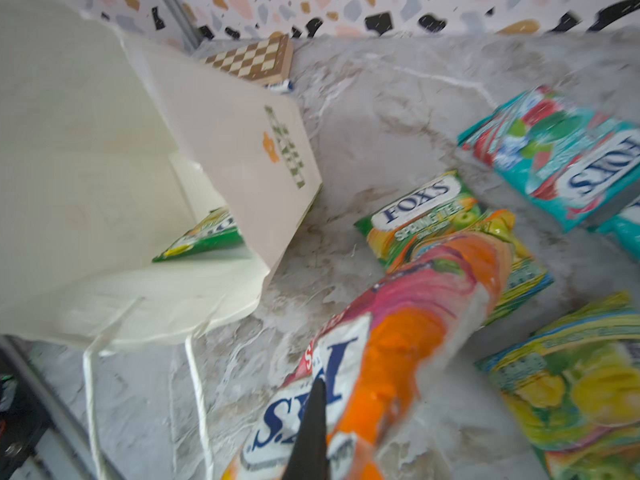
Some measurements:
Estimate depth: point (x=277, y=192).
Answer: Roughly 0.201 m.
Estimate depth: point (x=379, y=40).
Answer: Roughly 0.495 m.
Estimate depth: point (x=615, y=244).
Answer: Roughly 0.236 m.
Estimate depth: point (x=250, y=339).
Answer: Roughly 0.313 m.
